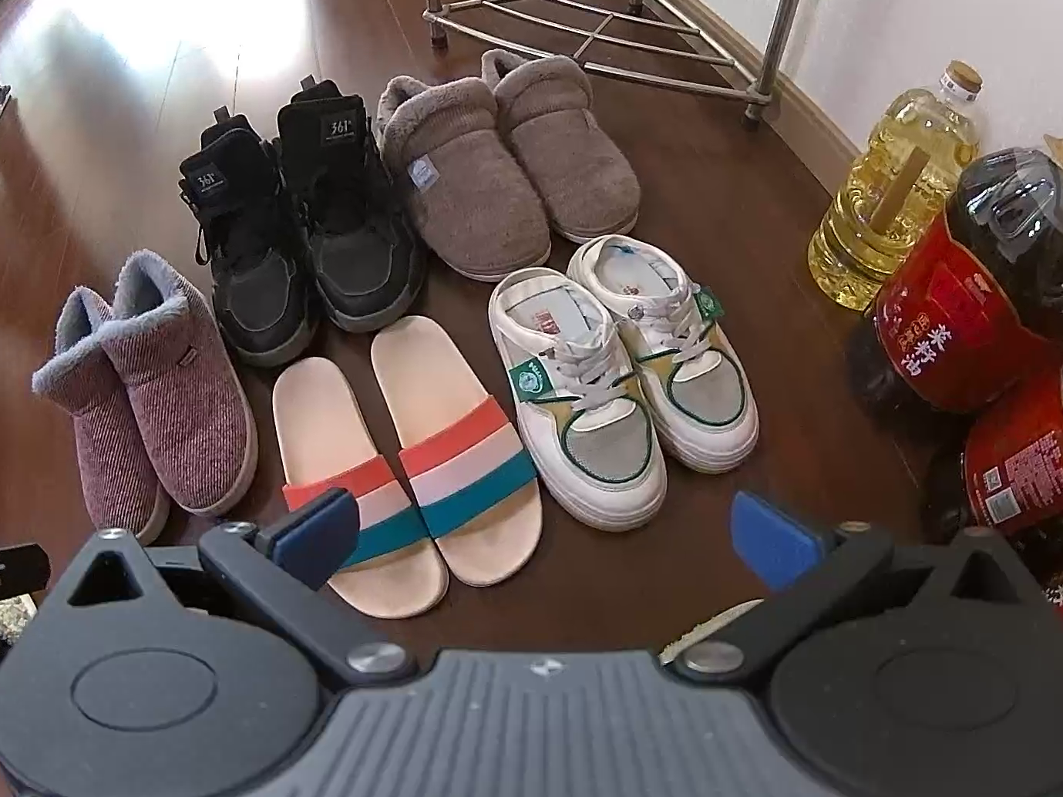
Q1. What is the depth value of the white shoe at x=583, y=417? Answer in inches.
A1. 16.9 inches.

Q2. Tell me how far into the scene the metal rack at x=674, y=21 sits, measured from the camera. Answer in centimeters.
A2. 79.9 centimeters.

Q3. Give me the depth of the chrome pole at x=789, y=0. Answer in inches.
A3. 20.9 inches.

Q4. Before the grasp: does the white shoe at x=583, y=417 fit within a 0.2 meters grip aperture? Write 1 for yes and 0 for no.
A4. 1

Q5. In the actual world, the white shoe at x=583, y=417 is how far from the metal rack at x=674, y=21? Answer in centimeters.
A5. 70.8 centimeters.

